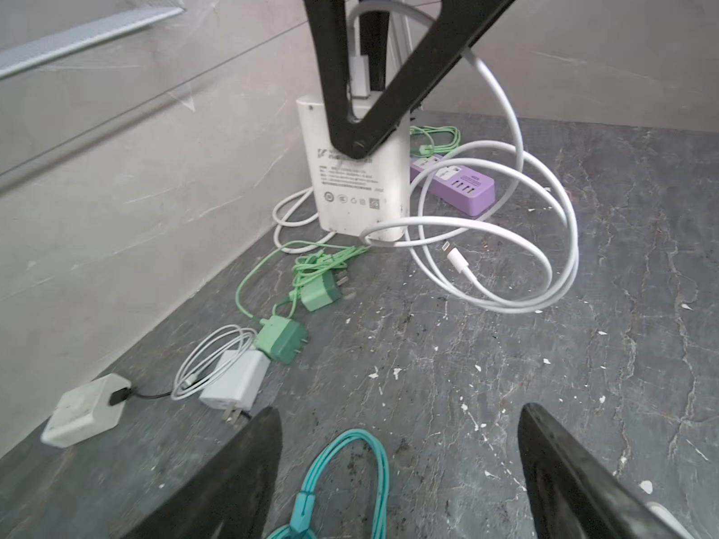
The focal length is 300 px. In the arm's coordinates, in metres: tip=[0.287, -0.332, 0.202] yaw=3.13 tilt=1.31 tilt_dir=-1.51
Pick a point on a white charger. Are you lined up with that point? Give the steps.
White charger: pixel (360, 187)
Spot straight below the gripper: (467, 530)
Error right in the image ≈ -0.008 m
Error up in the image ≈ 0.085 m
Image right, in the arm's axes = (cos(yaw), sin(yaw)) = (cos(3.13), sin(3.13)) = (-1.000, 0.012)
Image up, in the arm's axes = (-sin(yaw), cos(yaw)) = (-0.012, -1.000)
Move = error right · image right + error up · image up = -0.008 · (-1.000, 0.012) + 0.085 · (-0.012, -1.000) = (0.007, -0.085) m
Target = tip + move = (0.287, -0.332) + (0.007, -0.085) = (0.294, -0.417) m
Length of the move = √(0.007² + (-0.085)²) = 0.085 m
Lined up (within 0.02 m)? 0.085 ≥ 0.02, so no
